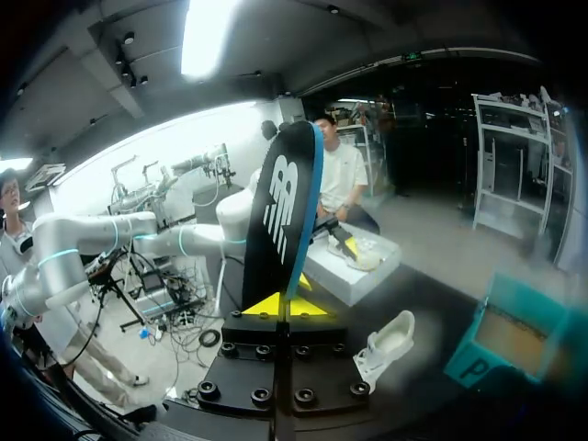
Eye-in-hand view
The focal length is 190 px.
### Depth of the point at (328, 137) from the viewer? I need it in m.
1.373 metres

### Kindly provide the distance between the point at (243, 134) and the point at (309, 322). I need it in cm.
491.1 centimetres

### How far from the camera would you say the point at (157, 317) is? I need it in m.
1.516 metres

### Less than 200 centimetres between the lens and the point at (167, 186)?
yes

